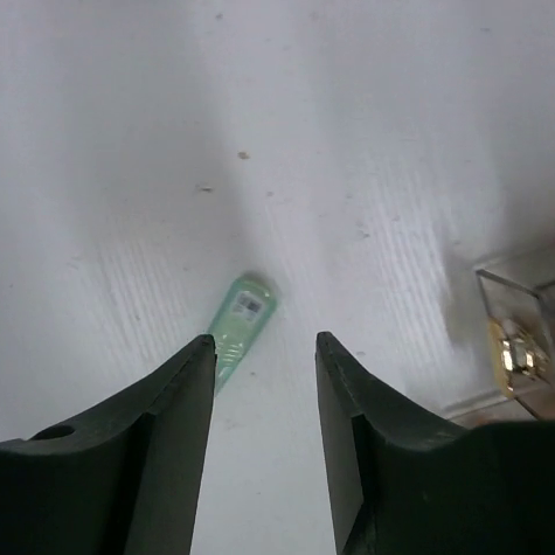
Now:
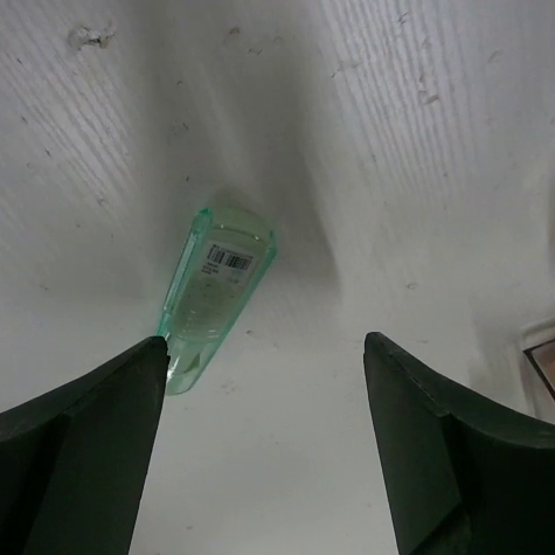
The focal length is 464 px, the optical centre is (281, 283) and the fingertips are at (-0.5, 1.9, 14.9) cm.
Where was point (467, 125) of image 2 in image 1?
[386, 252]
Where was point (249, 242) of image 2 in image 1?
[261, 295]
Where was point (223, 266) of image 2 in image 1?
[244, 308]
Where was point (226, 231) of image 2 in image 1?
[249, 287]
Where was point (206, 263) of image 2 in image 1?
[236, 305]
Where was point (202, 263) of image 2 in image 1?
[234, 305]
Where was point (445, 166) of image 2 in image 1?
[376, 274]
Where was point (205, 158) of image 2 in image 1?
[244, 250]
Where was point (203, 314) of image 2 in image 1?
[230, 341]
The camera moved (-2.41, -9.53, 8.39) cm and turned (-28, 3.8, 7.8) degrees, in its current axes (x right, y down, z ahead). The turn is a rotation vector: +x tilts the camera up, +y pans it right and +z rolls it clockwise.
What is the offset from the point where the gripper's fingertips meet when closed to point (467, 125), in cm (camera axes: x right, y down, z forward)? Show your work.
In image 1: (386, 252)
Lens distortion: small
With the camera's turn undone = (386, 252) rotated by (28, -3.8, -7.8) degrees = (346, -18)
Shift in y = -18 - 125 = -143 px
Pixels from centre = -18 - 283 = -301 px
Depth = (focal length * move down - pixels from centre * move ahead) / shift = (464 * (-9.53) - (-301) * 8.39) / (-143) = (-4421.92 - (-2525.39)) / (-143) = -1896.53 / (-143) = 13.3 cm
Right of the camera = (x - centre x) * depth / focal length = (467 - 281) * 13.3 / 464 = 5.3 cm
Down from the camera = (y - centre y) * depth / focal length = (125 - 283) * 13.3 / 464 = -4.5 cm
Offset = (right, down, depth) - fingertips = (5.3, -4.5, 13.3) - (-0.5, 1.9, 14.9) = (5.8, -6.4, -1.6) cm
If I closed now, would that point be between the fingertips? no
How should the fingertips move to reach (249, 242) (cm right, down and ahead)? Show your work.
In image 1: (261, 295)
Lens distortion: small
With the camera's turn undone = (261, 295) rotated by (28, -3.8, -7.8) degrees = (210, 57)
Shift in y = 57 - 242 = -185 px
Pixels from centre = 57 - 283 = -226 px
Depth = (focal length * move down - pixels from centre * move ahead) / shift = (464 * (-9.53) - (-226) * 8.39) / (-185) = (-4421.92 - (-1896.14)) / (-185) = -2525.78 / (-185) = 13.7 cm
Right of the camera = (x - centre x) * depth / focal length = (249 - 281) * 13.7 / 464 = -0.9 cm
Down from the camera = (y - centre y) * depth / focal length = (242 - 283) * 13.7 / 464 = -1.2 cm
Offset = (right, down, depth) - fingertips = (-0.9, -1.2, 13.7) - (-0.5, 1.9, 14.9) = (-0.4, -3.1, -1.2) cm
If I closed now, would that point be between the fingertips? no
